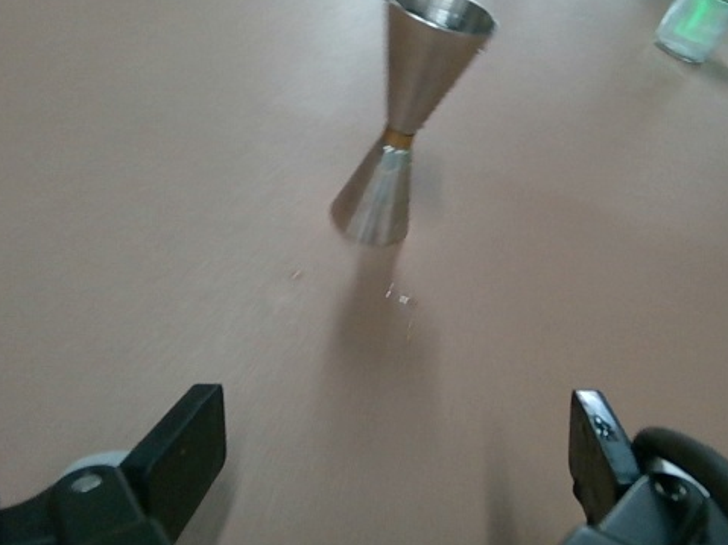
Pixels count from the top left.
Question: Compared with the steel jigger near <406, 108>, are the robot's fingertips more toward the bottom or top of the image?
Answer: bottom

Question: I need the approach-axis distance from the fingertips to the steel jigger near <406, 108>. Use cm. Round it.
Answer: 10 cm

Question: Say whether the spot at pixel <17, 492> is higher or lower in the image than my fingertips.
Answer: lower

